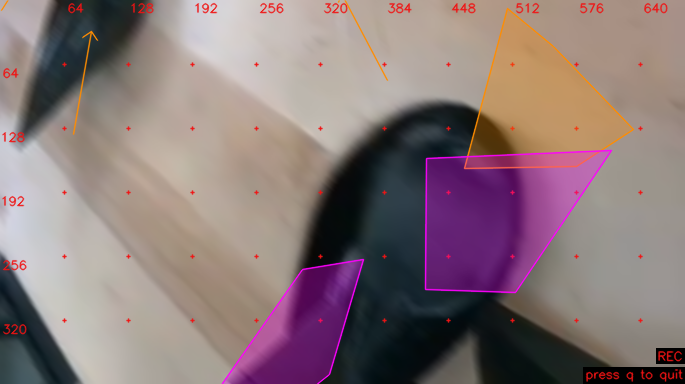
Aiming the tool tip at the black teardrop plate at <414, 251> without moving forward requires 0 cm left and 1 cm up.
